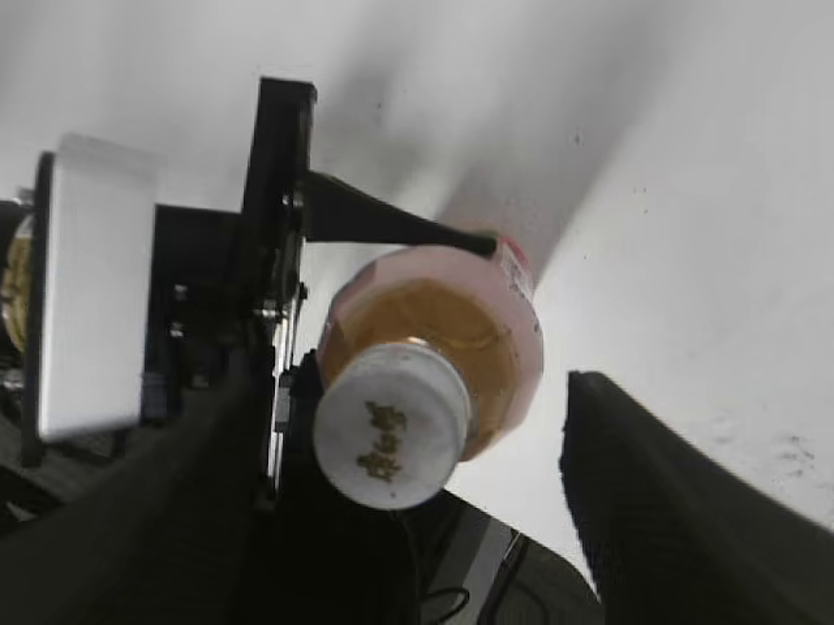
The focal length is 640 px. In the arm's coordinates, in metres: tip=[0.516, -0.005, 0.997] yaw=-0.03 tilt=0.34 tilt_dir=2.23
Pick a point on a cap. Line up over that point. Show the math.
Cap: at (388, 422)
Where the gripper would land: (414, 422)
Error right in the image: about -0.004 m
Error up in the image: about 0.001 m
Image right, in the arm's axes = (cos(yaw), sin(yaw)) = (cos(-0.03), sin(-0.03)) = (1.000, -0.030)
Image up, in the arm's axes = (-sin(yaw), cos(yaw)) = (0.030, 1.000)
Move = error right * image right + error up * image up = -0.004 * (1.000, -0.030) + 0.001 * (0.030, 1.000) = (-0.004, 0.001) m
New position = tip + move = (0.516, -0.005) + (-0.004, 0.001) = (0.512, -0.004) m
Distance to move = sqrt((-0.004)^2 + 0.001^2) = 0.004 m
Lined up already (within 0.02 m)? 0.004 < 0.02, so yes
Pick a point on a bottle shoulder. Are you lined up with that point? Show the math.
Bottle shoulder: at (502, 332)
Where the gripper would land: (414, 422)
Error right in the image: about 0.014 m
Error up in the image: about 0.008 m
Image right, in the arm's axes = (cos(yaw), sin(yaw)) = (cos(-0.03), sin(-0.03)) = (1.000, -0.030)
Image up, in the arm's axes = (-sin(yaw), cos(yaw)) = (0.030, 1.000)
Move = error right * image right + error up * image up = 0.014 * (1.000, -0.030) + 0.008 * (0.030, 1.000) = (0.014, 0.008) m
New position = tip + move = (0.516, -0.005) + (0.014, 0.008) = (0.530, 0.003) m
Distance to move = sqrt(0.014^2 + 0.008^2) = 0.016 m
Lined up (within 0.02 m)? 0.016 < 0.02, so yes
